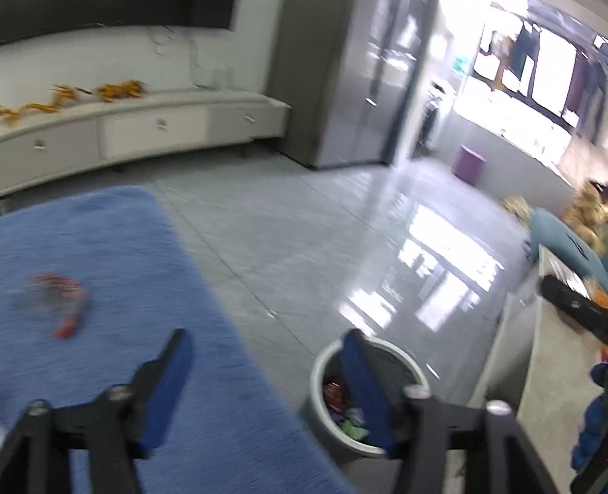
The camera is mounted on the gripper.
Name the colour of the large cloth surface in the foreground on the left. Blue
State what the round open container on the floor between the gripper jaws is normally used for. It is normally used for holding rubbish.
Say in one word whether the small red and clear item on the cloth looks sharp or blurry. Blurry
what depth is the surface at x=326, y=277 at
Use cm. 112.9 cm.
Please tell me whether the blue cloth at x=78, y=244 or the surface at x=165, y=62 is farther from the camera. The surface at x=165, y=62.
